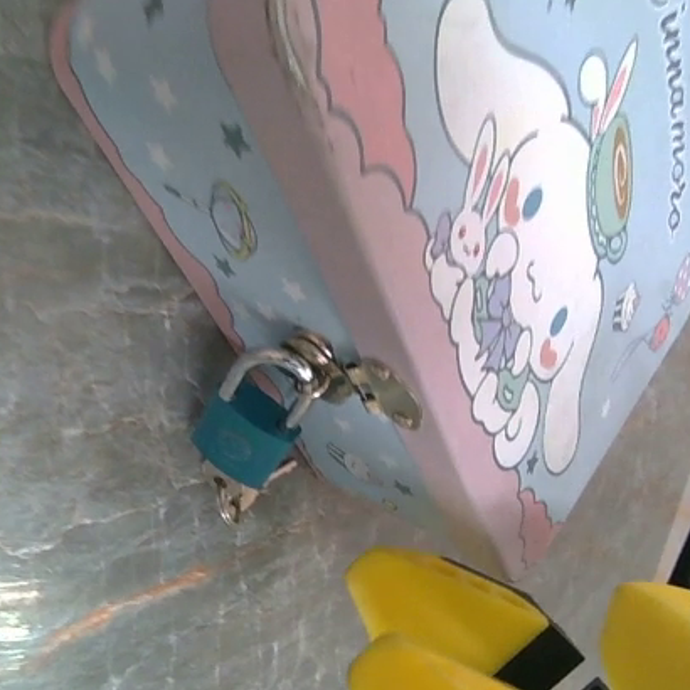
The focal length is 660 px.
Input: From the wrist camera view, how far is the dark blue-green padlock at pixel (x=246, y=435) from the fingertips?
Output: Around 7.5cm.
